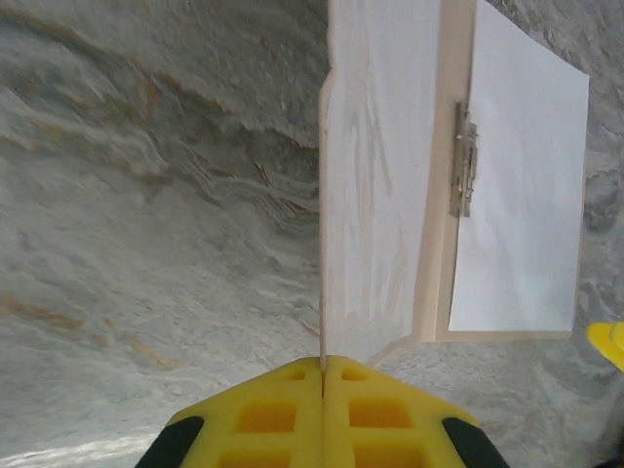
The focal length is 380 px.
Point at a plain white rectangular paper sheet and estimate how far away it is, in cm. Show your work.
Location: (517, 273)
Edges: (511, 331), (536, 43)
Size in pixels = sqrt((536 - 511)**2 + (331 - 43)**2) = 289 px
Actual size ~ 29.7 cm
Distance = focal length * actual size / size in pixels = 380 * 29.7 / 289 = 39.1 cm
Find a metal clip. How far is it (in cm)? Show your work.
Location: (464, 158)
Edges: (460, 217), (468, 111)
Size in pixels = sqrt((468 - 460)**2 + (217 - 111)**2) = 106 px
Actual size ~ 9.3 cm
Distance = focal length * actual size / size in pixels = 380 * 9.3 / 106 = 33.3 cm
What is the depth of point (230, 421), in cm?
6.3
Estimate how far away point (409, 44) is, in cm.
28.9
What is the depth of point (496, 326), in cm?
35.5
